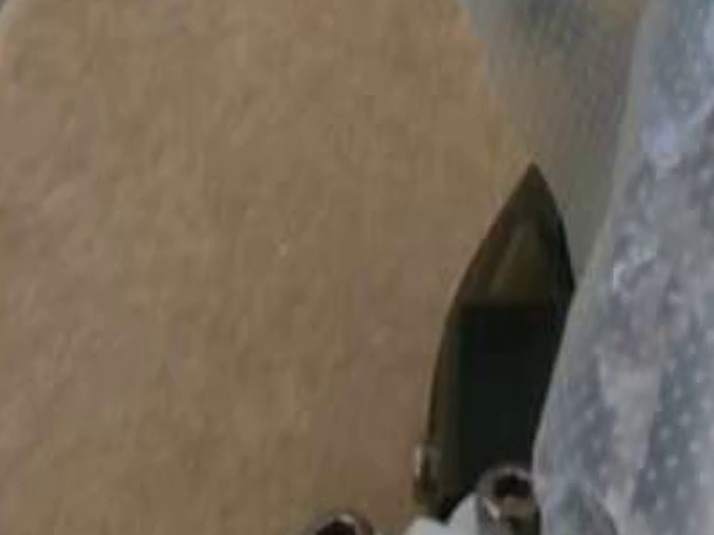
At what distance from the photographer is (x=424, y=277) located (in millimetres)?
447

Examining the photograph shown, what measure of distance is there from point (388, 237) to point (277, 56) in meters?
0.099

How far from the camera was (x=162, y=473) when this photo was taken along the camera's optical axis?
40.1cm

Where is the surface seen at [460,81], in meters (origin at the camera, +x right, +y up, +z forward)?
(0.059, 0.078, 0.489)

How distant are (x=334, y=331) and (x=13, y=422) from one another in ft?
0.470

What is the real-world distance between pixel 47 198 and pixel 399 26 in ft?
0.643

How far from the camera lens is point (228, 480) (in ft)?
1.323

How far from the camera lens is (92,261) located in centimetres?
43.1

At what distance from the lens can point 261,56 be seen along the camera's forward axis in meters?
0.483

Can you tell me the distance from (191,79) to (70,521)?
17.9 centimetres

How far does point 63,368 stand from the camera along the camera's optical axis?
0.411 meters

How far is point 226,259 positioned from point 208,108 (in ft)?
0.216

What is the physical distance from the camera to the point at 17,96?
455 millimetres

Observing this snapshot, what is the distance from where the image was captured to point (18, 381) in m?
0.405

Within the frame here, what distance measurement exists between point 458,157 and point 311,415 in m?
0.136

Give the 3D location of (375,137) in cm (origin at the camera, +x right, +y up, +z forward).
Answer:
(1.2, 5.2, 47.3)

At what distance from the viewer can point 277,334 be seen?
0.430 m

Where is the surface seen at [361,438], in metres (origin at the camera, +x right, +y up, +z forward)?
(0.003, -0.061, 0.417)
